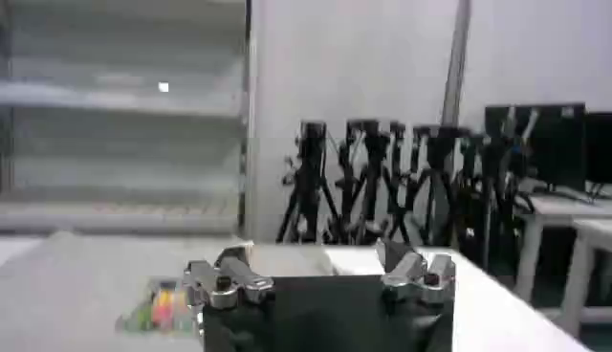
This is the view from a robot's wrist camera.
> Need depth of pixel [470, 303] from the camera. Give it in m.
0.50 m
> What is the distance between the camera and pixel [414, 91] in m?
1.72 m
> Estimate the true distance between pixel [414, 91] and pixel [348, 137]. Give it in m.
0.75 m
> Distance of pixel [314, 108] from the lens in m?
1.63 m
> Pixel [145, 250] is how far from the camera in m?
0.59 m
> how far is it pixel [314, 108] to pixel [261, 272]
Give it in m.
1.21 m
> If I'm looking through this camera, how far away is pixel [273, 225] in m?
1.65 m
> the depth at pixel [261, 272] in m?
0.55 m
